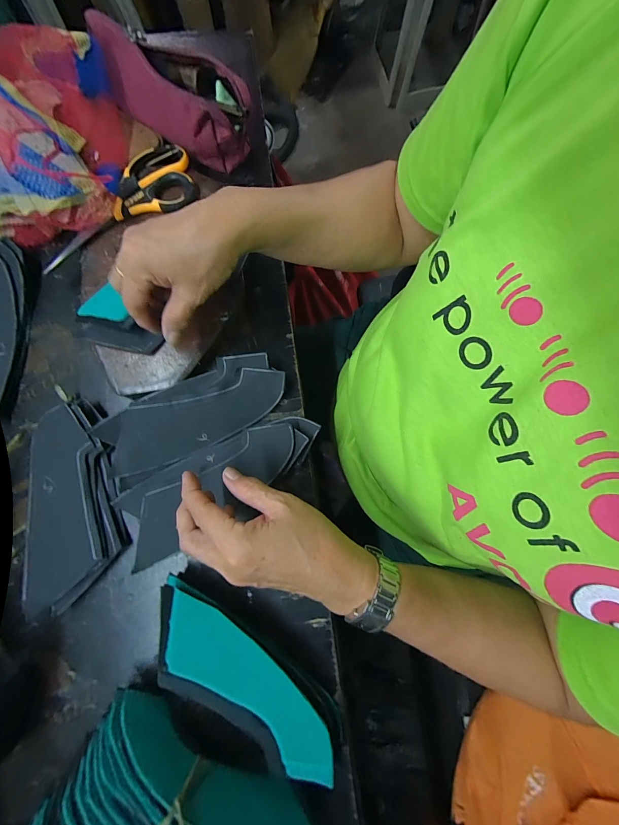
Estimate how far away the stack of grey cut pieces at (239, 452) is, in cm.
30.3
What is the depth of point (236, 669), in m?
0.246
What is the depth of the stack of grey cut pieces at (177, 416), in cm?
31.2
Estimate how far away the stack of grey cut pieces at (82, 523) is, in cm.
29.2
